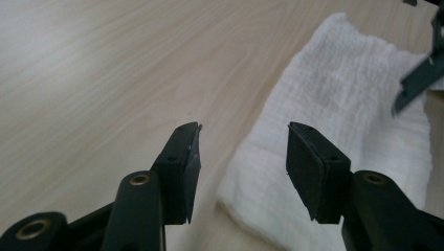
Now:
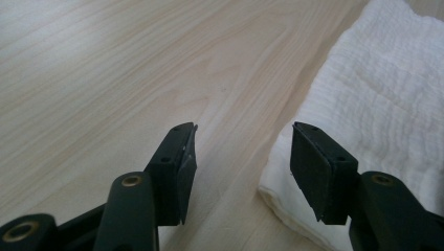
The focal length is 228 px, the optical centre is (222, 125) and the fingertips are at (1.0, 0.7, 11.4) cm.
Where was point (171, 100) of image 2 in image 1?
[143, 125]
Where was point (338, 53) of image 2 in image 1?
[288, 75]
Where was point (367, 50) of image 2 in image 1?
[315, 70]
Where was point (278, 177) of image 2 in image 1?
[231, 188]
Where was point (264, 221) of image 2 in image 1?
[223, 225]
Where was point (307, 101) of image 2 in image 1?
[260, 119]
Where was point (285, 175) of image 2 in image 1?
[238, 185]
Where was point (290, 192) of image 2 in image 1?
[244, 199]
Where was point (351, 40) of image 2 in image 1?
[301, 62]
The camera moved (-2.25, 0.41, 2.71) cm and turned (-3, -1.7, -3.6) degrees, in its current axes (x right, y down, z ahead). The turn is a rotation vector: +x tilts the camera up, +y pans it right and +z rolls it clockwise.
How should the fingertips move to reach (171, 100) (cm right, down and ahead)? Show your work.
In image 1: (143, 125)
Lens distortion: small
Corrected for the turn = (143, 125) rotated by (3, 1.7, 3.6) degrees = (151, 108)
Parallax in x = 151 - 171 = -20 px
Pixels from centre = 151 - 222 = -71 px
Depth = (focal length * move right - pixels from centre * move ahead) / parallax = (228 * (-2.25) - (-71) * 2.71) / (-20) = (-513 - (-192.41)) / (-20) = -320.59 / (-20) = 16.0 cm
Right of the camera = (x - centre x) * depth / focal length = (171 - 222) * 16.0 / 228 = -3.6 cm
Down from the camera = (y - centre y) * depth / focal length = (100 - 125) * 16.0 / 228 = -1.8 cm
Offset = (right, down, depth) - fingertips = (-3.6, -1.8, 16.0) - (1.0, 0.7, 11.4) = (-4.6, -2.5, 4.6) cm
If I closed now, would that point be between the fingertips? no
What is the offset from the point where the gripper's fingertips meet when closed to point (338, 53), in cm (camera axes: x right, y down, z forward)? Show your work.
In image 1: (288, 75)
Lens distortion: small
Corrected for the turn = (288, 75) rotated by (3, 1.7, 3.6) degrees = (300, 66)
Parallax in x = 300 - 338 = -38 px
Pixels from centre = 300 - 222 = 78 px
Depth = (focal length * move right - pixels from centre * move ahead) / parallax = (228 * (-2.25) - 78 * 2.71) / (-38) = (-513 - 211.38) / (-38) = -724.38 / (-38) = 19.1 cm
Right of the camera ~ 9.9 cm
Down from the camera ~ -6.1 cm
Offset = (right, down, depth) - fingertips = (9.9, -6.1, 19.1) - (1.0, 0.7, 11.4) = (8.9, -6.8, 7.7) cm
If I closed now, would that point be between the fingertips? no
